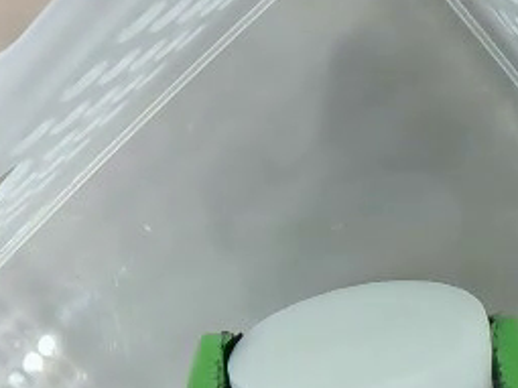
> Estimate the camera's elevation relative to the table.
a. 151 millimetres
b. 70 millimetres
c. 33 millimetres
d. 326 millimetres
a.
